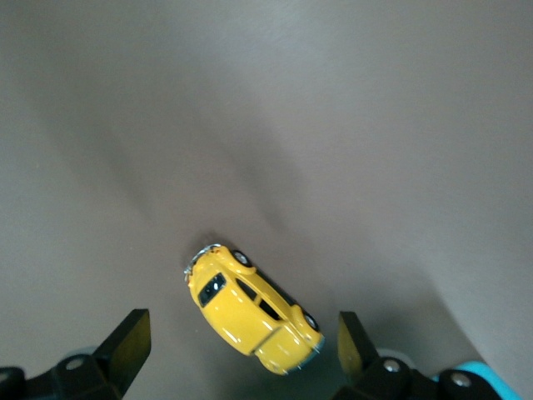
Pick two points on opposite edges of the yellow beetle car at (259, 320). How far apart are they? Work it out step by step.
True size ~ 11.2 cm
Endpoints: (192, 259), (306, 363)
Size in the image = sqrt((306 - 192)**2 + (363 - 259)**2) = 154 px
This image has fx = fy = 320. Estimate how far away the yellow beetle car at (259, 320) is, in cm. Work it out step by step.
Depth = focal length * true size / size in the image = 320 * 11.2 / 154 = 23.3 cm
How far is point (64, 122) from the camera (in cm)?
25.0
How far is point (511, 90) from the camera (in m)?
0.207
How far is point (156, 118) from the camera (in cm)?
24.0
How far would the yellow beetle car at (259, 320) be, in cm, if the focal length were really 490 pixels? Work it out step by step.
Depth = focal length * true size / size in the image = 490 * 11.2 / 154 = 35.6 cm
